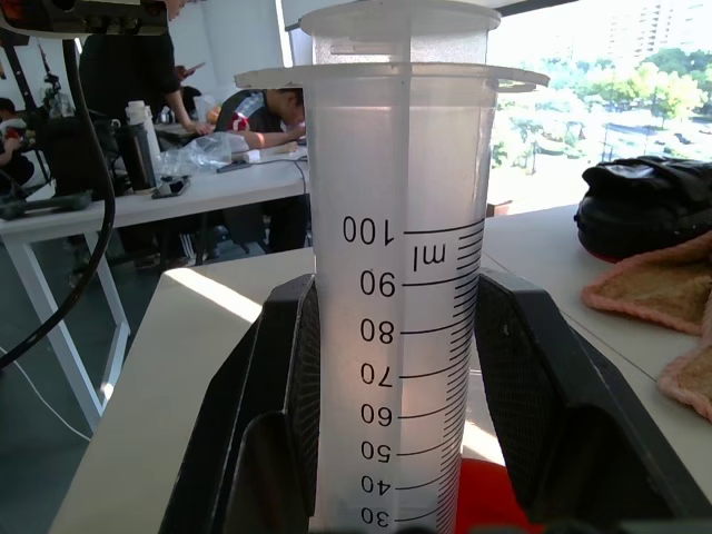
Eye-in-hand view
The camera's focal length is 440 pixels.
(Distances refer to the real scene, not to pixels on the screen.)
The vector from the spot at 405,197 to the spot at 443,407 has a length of 0.049 m.
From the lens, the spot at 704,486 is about 0.234 m away.
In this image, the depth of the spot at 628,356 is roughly 0.340 m.
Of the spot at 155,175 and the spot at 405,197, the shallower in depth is the spot at 405,197.
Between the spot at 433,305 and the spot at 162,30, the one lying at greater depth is the spot at 162,30.
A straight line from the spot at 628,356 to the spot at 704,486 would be 0.120 m long.
